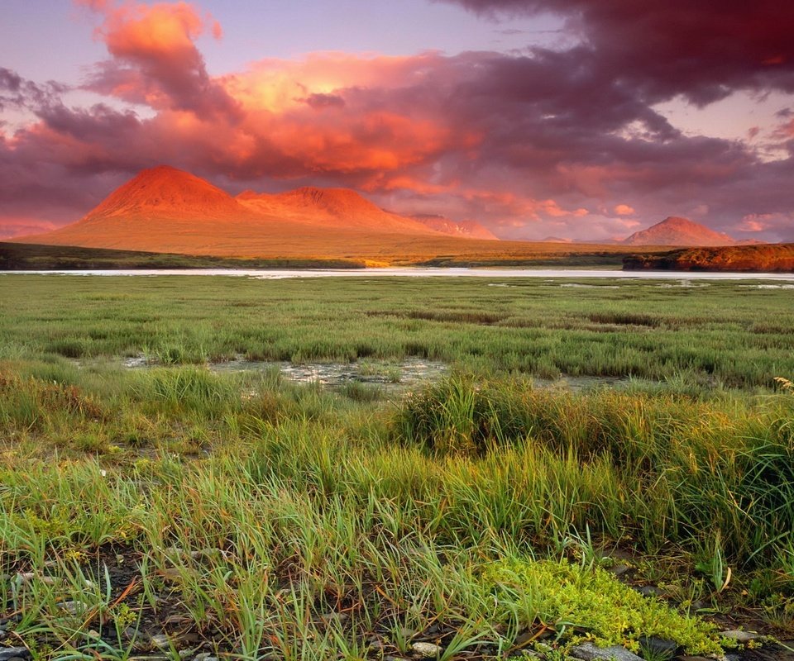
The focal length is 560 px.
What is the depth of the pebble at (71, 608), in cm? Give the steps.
Edge pixels: (58, 605), (87, 605)
Actual size ≈ 14.3 cm
Size in the image = 87 - 58 = 29 px
Depth = focal length × actual size / size in the image = 560 × 14.3 / 29 = 276.1 cm
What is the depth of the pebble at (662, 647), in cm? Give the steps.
Edge pixels: (640, 646), (679, 646)
Actual size ≈ 18.0 cm
Size in the image = 679 - 640 = 39 px
Depth = focal length × actual size / size in the image = 560 × 18.0 / 39 = 258.5 cm
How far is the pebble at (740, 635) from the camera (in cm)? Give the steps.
Edge pixels: (719, 633), (760, 639)
Actual size ≈ 19.3 cm
Size in the image = √((760 - 719)² + (639 - 633)²) = 41 px
Depth = focal length × actual size / size in the image = 560 × 19.3 / 41 = 263.6 cm
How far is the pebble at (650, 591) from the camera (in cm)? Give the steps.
Edge pixels: (637, 589), (663, 592)
Actual size ≈ 14.6 cm
Size in the image = √((663 - 637)² + (592 - 589)²) = 26 px
Depth = focal length × actual size / size in the image = 560 × 14.6 / 26 = 314.5 cm
